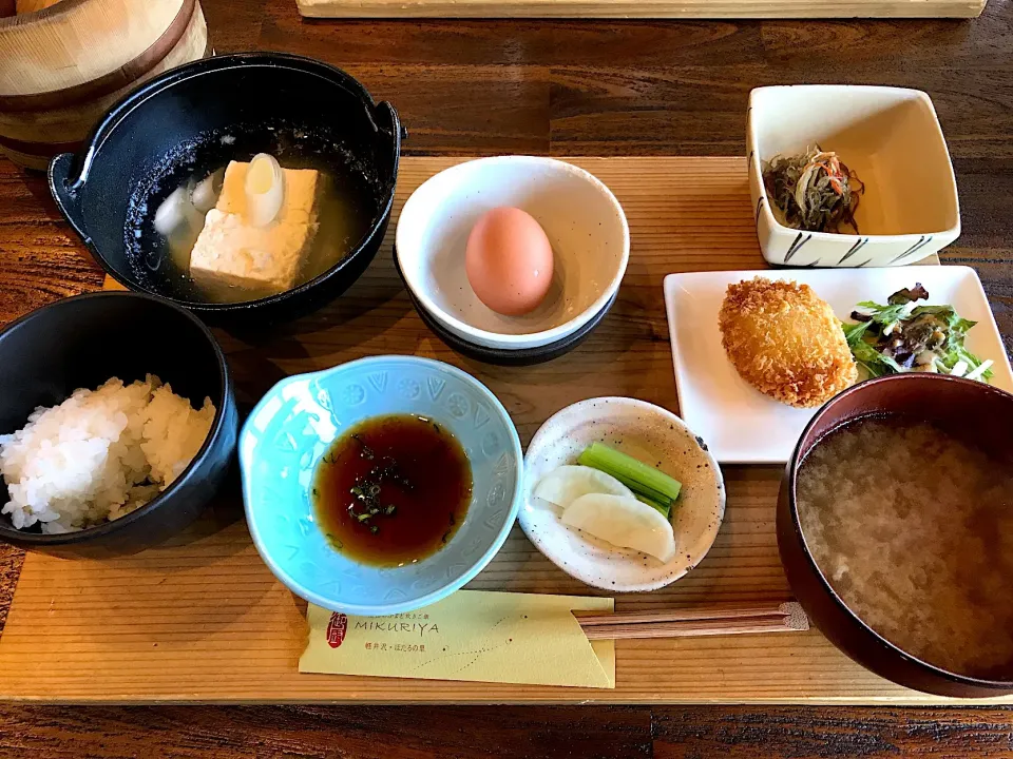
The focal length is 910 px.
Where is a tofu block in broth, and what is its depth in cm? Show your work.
Position in the image: (253, 244)
Edges: (201, 287), (323, 177)
Apparent span = √((323 − 201)² + (287 − 177)²) = 164 px
True span ≈ 8.4 cm
Depth = focal length × true span ÷ apparent span = 910 × 8.4 ÷ 164 = 46.6 cm
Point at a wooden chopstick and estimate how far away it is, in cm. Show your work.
Position in the image: (694, 622)
Edges: (580, 626), (806, 618)
Apparent span = √((806 − 580)² + (626 − 618)²) = 226 px
True span ≈ 9.9 cm
Depth = focal length × true span ÷ apparent span = 910 × 9.9 ÷ 226 = 39.9 cm
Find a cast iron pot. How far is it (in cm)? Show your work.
Position in the image: (221, 135)
Edges: (53, 195), (401, 129)
Apparent span = √((401 − 53)² + (195 − 129)²) = 354 px
True span ≈ 18.5 cm
Depth = focal length × true span ÷ apparent span = 910 × 18.5 ÷ 354 = 47.6 cm
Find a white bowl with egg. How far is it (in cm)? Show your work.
Position in the image: (566, 230)
Edges: (397, 247), (629, 245)
Apparent span = √((629 − 397)² + (247 − 245)²) = 232 px
True span ≈ 11.9 cm
Depth = focal length × true span ÷ apparent span = 910 × 11.9 ÷ 232 = 46.7 cm
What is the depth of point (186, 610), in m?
0.409
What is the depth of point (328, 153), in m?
0.500
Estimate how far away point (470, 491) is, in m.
0.424
